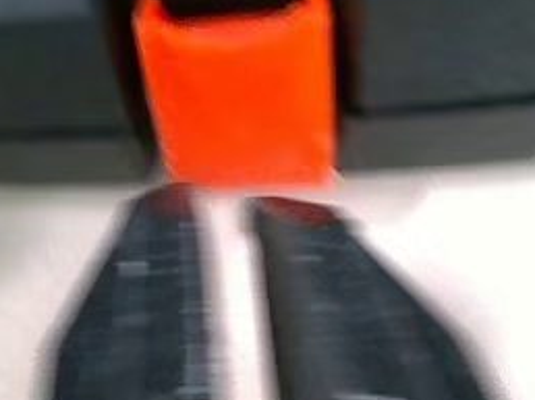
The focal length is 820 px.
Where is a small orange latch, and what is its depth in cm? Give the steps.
Position in the image: (241, 86)
Opposite edges: (148, 94), (332, 78)
Apparent size = √((332 - 148)² + (94 - 78)²) = 185 px
Physical size ≈ 3.0 cm
Depth = focal length × physical size / apparent size = 820 × 3.0 / 185 = 13.3 cm
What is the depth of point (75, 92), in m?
0.144
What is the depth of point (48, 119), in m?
0.150
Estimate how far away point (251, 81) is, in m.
0.131
